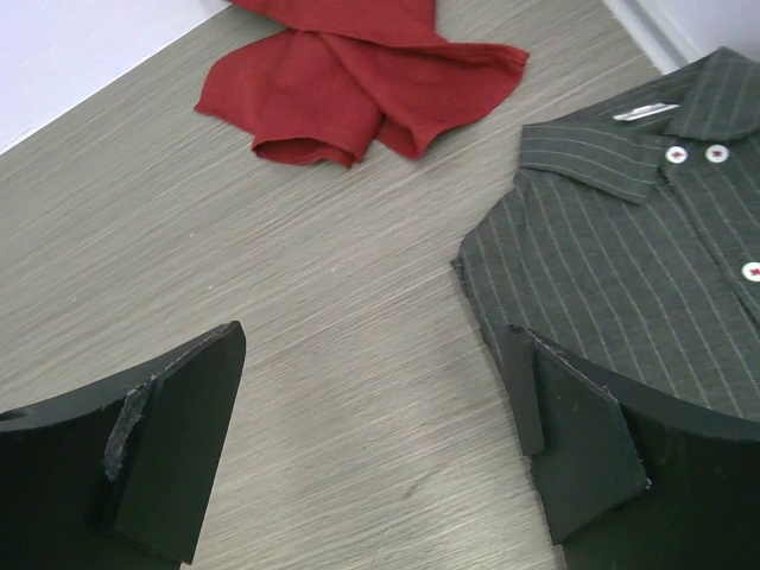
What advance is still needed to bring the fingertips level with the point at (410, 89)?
30.2 centimetres
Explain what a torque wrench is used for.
A torque wrench is used to tighten a bolt or nut to a specific torque.
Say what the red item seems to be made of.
Woven fabric
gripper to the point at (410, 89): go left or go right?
right
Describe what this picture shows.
Two dark gripper fingers reach over a grey wood-look surface where a piece of red cloth and a dark striped, buttoned shirt are lying.
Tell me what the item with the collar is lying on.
The collared shirt is lying on the grey wood-grain surface.
